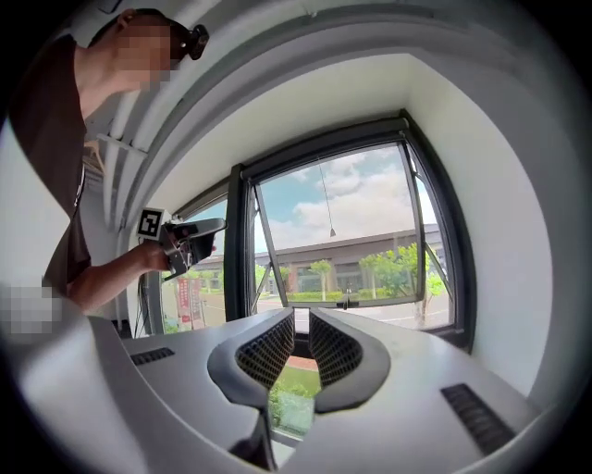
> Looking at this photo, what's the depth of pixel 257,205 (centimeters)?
roughly 68.3 centimeters
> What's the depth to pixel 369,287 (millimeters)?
roughly 635 millimeters
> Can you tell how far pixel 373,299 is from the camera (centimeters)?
roughly 63.1 centimeters
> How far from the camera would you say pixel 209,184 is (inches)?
roughly 31.0 inches
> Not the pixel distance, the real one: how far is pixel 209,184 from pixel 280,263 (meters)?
roughly 0.690 meters
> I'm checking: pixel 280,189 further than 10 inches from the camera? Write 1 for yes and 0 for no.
1
